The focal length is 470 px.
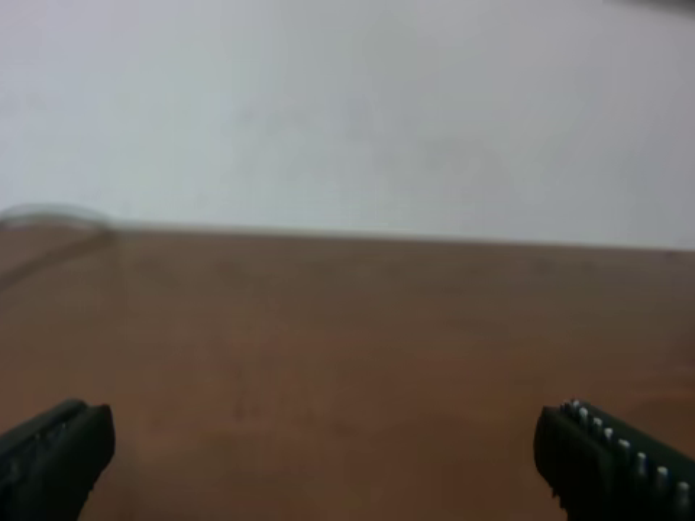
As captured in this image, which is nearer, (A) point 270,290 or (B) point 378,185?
(A) point 270,290

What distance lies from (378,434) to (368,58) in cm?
43.5

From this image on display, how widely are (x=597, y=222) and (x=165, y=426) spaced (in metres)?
0.734

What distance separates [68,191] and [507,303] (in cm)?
54.1

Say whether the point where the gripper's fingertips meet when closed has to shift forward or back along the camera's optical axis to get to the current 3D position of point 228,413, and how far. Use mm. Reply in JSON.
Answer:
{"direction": "forward", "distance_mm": 245}

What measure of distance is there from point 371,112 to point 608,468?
57.2cm

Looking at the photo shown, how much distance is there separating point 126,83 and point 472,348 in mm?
469

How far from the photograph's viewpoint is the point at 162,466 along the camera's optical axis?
11.39 inches

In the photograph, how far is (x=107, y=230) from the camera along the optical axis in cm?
56.3

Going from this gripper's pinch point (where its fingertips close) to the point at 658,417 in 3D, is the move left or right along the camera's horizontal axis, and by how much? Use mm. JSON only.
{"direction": "right", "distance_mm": 281}

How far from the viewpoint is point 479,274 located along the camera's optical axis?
25.21 inches

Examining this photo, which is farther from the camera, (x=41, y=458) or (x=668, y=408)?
(x=668, y=408)

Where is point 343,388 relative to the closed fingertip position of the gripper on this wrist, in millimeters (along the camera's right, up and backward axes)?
(1, -72, -293)

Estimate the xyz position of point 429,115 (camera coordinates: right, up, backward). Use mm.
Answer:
(107, 192, -624)

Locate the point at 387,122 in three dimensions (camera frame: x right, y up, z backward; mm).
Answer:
(51, 179, -613)

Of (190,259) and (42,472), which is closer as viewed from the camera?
(42,472)

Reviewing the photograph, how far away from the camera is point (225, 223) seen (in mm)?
612

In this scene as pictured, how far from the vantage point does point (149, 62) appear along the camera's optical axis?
50.8 centimetres

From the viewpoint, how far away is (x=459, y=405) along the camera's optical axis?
0.394 metres

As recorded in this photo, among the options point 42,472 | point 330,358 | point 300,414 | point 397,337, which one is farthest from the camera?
point 397,337

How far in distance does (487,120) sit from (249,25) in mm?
335

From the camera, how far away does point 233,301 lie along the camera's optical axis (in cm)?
47.1

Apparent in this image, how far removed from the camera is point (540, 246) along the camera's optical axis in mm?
776

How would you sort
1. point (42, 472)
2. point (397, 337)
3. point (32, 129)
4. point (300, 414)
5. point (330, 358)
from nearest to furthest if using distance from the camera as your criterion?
point (42, 472) < point (300, 414) < point (330, 358) < point (397, 337) < point (32, 129)

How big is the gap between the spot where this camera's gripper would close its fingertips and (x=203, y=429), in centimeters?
26.0

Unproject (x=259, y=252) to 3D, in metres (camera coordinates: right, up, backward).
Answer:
(-0.110, 0.010, -0.583)

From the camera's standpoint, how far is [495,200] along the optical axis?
71.2 cm
